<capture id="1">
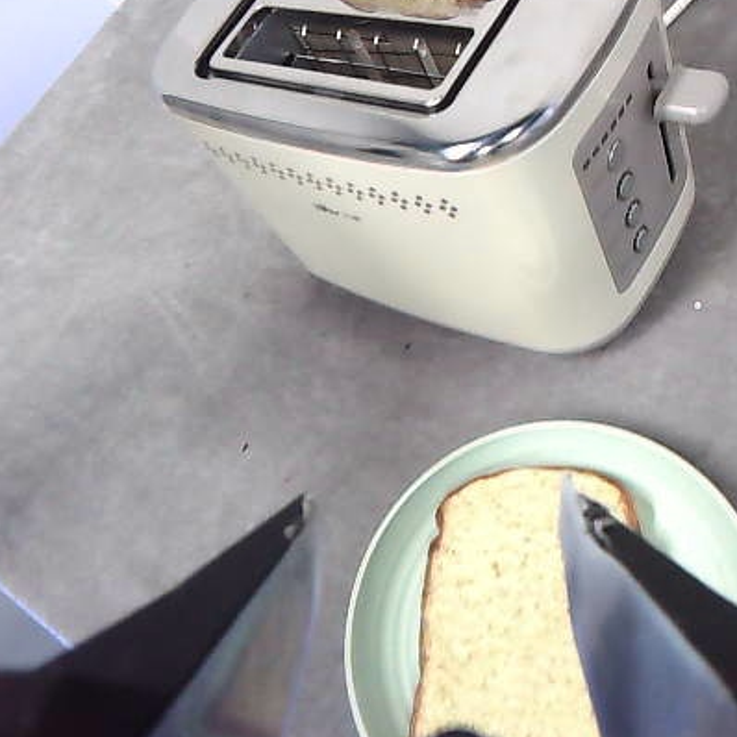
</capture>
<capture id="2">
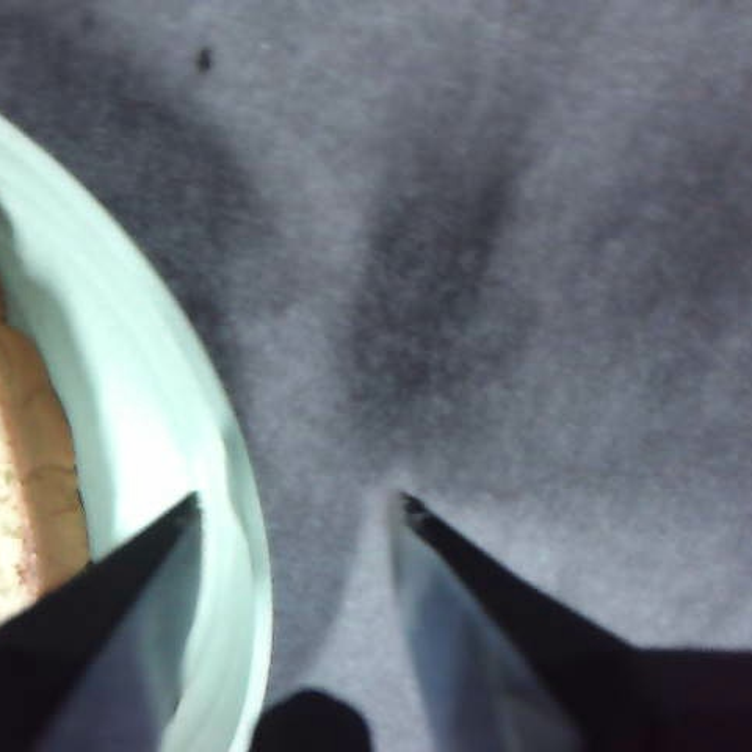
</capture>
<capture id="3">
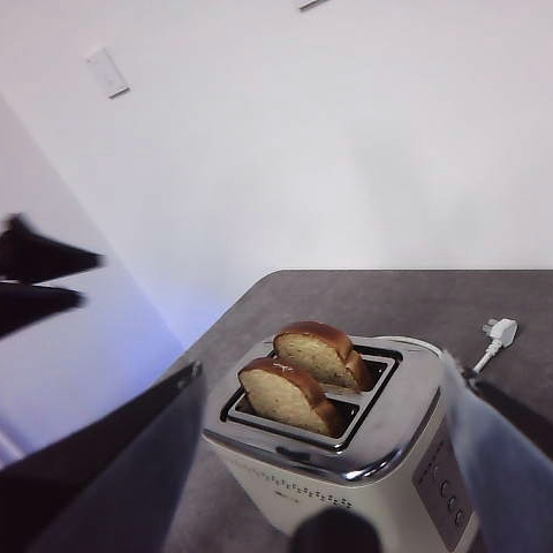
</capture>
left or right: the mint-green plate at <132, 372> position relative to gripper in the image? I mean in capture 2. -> left
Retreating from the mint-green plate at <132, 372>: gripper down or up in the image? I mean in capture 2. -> down
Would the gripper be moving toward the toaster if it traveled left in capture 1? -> nope
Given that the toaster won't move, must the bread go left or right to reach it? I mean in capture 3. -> right
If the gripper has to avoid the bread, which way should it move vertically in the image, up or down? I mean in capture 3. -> up
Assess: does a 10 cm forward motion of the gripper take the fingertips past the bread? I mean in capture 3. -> nope
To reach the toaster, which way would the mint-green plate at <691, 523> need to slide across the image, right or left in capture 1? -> left
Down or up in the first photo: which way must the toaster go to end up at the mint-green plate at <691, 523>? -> down
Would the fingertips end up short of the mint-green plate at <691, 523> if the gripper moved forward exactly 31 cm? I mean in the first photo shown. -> nope
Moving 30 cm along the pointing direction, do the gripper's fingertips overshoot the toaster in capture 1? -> yep
